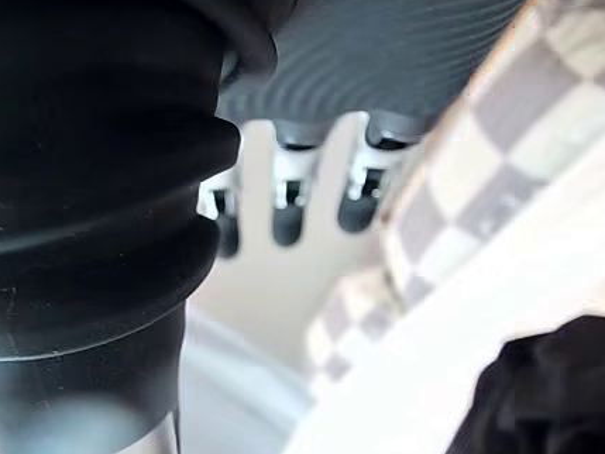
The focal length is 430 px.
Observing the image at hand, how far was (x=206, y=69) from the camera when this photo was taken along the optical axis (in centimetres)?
6.4

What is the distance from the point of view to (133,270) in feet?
0.186

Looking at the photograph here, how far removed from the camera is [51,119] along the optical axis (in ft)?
0.151

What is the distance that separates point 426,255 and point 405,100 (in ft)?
2.686

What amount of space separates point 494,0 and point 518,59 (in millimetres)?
764

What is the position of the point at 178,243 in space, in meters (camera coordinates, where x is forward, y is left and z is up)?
(0.063, 0.019, -0.002)

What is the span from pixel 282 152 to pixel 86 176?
109mm

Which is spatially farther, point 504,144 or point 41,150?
point 504,144

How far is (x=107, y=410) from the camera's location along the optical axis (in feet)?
0.205

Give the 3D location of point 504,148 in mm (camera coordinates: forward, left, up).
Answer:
(734, -306, 116)

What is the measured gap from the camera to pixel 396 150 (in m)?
0.150

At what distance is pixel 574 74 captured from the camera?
690mm

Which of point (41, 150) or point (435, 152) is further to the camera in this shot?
point (435, 152)

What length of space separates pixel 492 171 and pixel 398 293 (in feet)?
1.204

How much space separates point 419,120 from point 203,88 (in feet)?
0.272

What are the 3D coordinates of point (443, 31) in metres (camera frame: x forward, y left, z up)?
(0.092, -0.026, 0.037)

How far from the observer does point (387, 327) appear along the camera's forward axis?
108.8 cm

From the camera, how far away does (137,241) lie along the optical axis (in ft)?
0.191

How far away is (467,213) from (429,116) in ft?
2.370

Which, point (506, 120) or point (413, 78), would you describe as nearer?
point (413, 78)

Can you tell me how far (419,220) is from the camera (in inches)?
35.65

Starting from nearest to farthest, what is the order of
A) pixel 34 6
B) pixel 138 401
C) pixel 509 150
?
1. pixel 34 6
2. pixel 138 401
3. pixel 509 150

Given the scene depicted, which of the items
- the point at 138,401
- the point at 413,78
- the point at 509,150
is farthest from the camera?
the point at 509,150
